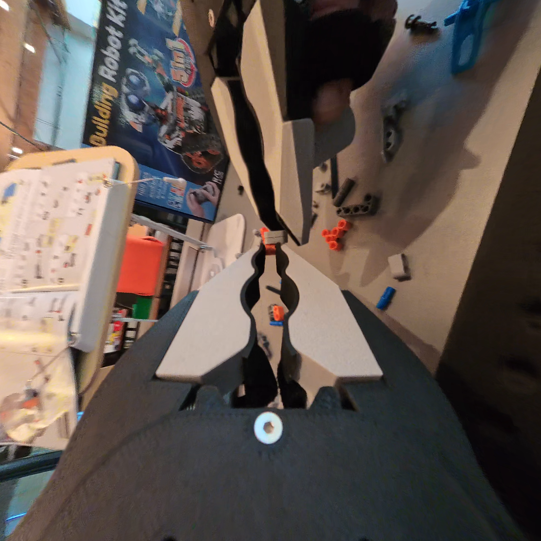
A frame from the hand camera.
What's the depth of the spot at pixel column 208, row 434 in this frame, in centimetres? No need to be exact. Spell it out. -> five centimetres
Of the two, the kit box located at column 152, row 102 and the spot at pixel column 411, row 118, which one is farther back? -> the kit box located at column 152, row 102
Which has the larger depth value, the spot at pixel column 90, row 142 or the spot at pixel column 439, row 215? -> the spot at pixel column 90, row 142
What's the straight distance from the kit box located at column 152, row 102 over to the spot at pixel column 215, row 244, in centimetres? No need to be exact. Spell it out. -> twenty-five centimetres
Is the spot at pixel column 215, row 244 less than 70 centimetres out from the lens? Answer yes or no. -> yes
